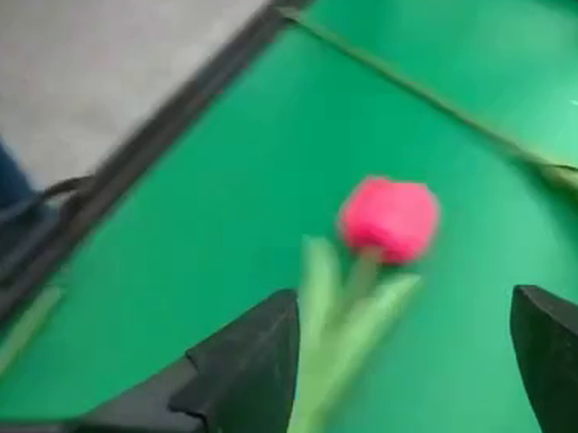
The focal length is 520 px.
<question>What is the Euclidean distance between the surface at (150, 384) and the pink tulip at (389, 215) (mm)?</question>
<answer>176 millimeters</answer>
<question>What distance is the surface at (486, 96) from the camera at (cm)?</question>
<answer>30.1 centimeters</answer>
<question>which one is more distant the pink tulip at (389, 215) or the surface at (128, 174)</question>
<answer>the surface at (128, 174)</answer>
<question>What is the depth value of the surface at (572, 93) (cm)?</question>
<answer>30.5 centimeters</answer>
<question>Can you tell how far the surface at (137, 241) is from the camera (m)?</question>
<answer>0.247 meters</answer>
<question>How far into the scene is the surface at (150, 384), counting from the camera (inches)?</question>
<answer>2.7 inches</answer>
